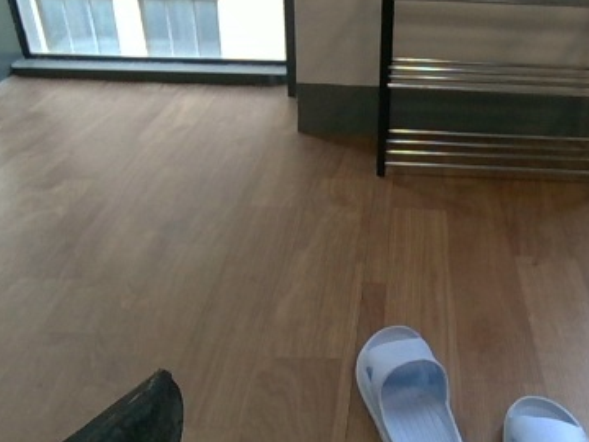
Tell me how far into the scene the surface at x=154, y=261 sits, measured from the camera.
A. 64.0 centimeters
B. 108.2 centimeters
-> B
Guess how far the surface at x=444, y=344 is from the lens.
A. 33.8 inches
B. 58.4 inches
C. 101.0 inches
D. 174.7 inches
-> A
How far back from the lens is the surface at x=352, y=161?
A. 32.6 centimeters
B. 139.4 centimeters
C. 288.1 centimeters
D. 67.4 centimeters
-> B
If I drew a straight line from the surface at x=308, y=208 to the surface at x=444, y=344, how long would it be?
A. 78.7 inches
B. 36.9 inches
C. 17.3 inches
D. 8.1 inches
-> C
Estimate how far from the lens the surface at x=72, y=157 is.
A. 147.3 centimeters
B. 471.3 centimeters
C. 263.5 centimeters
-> A
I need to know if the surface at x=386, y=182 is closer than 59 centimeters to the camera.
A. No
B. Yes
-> A
